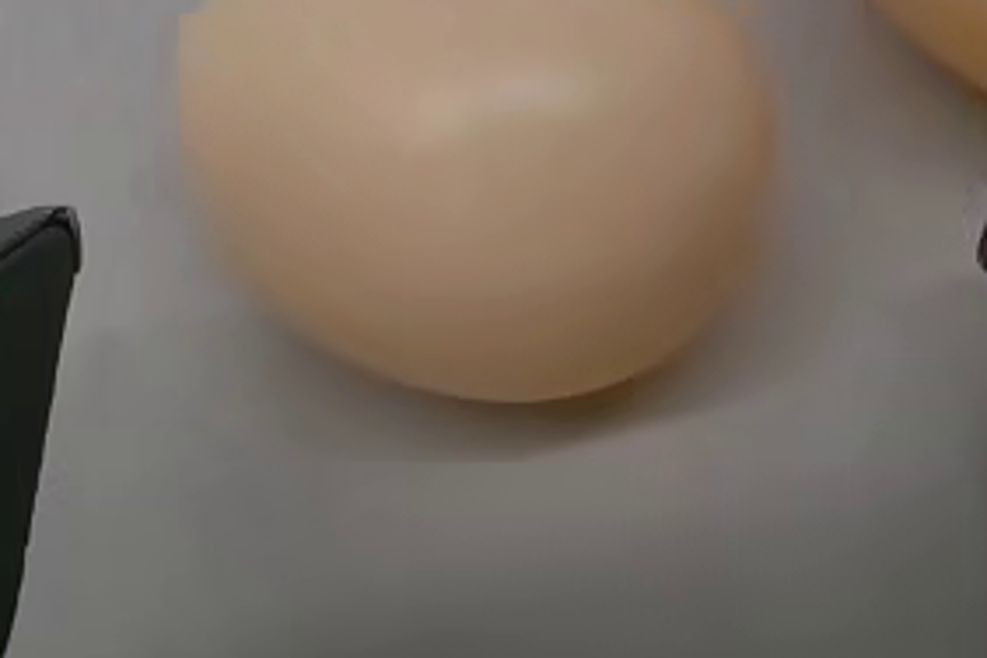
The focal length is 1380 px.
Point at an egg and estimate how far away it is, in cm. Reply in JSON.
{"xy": [477, 120], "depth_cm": 9.0}
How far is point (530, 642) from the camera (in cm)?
10.0
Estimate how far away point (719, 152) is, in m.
0.09
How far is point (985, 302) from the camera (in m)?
0.11
